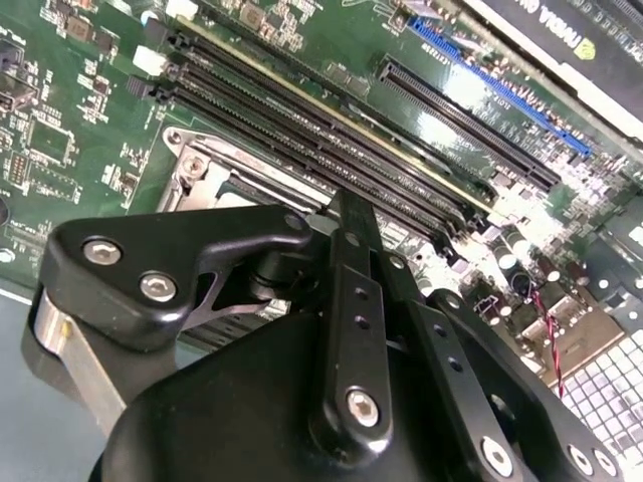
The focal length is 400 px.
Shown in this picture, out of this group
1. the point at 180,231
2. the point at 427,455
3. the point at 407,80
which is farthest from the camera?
the point at 407,80

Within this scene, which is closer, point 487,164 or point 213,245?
point 213,245

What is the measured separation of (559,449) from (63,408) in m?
0.20

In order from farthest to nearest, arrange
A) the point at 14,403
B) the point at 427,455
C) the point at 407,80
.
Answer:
the point at 14,403, the point at 407,80, the point at 427,455

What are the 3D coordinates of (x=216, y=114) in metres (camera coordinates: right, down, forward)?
(-0.041, -0.049, 0.157)

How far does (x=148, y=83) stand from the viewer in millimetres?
138

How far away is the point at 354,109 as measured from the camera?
0.468ft

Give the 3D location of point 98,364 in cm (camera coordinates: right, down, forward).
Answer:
(-3.6, 2.1, 6.5)

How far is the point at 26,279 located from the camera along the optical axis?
0.21 meters

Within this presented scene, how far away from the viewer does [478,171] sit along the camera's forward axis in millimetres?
174

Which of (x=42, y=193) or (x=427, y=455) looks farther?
(x=42, y=193)

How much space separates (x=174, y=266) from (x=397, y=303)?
5.4 centimetres

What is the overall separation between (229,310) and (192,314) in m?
0.01

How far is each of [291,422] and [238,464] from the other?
0.038 ft

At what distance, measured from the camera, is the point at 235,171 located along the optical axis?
0.555 ft

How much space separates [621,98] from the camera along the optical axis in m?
0.09

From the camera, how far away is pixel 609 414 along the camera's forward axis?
176 millimetres

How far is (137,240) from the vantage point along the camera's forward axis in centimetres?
7.9

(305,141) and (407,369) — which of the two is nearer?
(407,369)

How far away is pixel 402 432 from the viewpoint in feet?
0.23

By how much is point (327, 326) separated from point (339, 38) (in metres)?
0.11

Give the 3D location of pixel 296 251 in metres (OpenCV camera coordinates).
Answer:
(-0.006, 0.003, 0.109)

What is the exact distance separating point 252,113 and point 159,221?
0.08 meters
